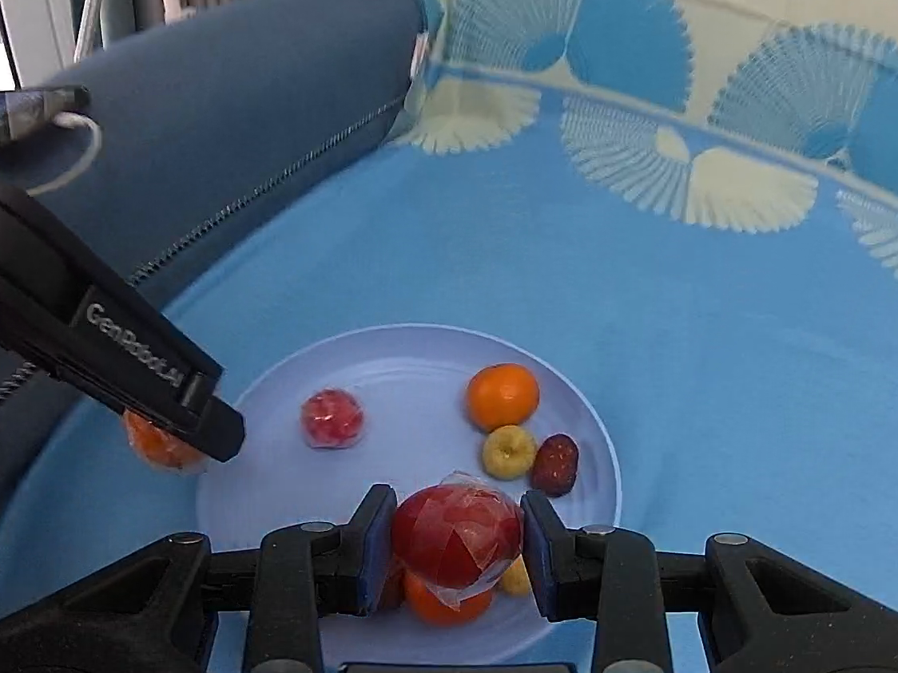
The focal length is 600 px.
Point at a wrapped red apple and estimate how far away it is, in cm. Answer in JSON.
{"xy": [458, 532], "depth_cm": 11.7}
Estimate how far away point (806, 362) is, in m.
0.353
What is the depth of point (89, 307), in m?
0.109
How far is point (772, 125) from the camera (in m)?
0.502
